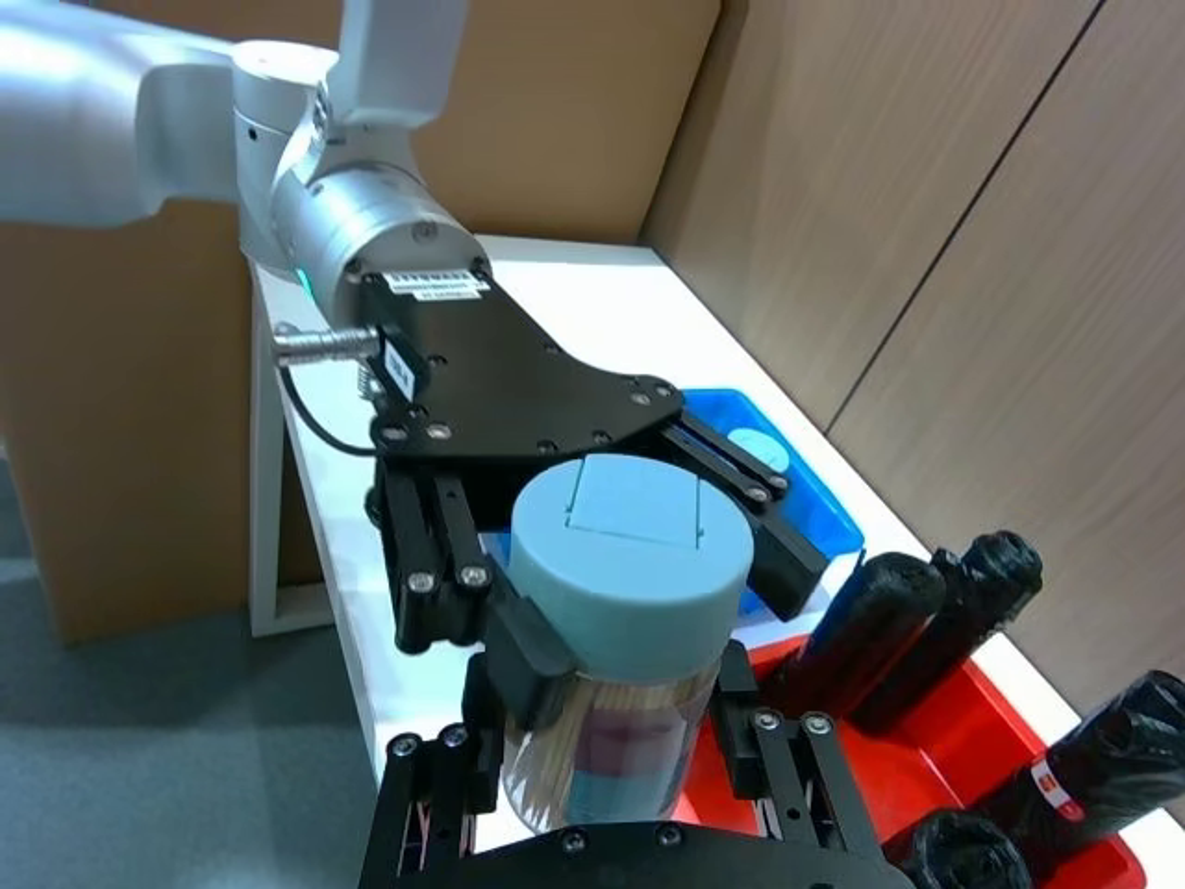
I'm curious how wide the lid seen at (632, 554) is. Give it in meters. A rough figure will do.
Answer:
0.04 meters
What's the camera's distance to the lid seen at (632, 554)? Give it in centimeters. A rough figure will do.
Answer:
13 centimeters
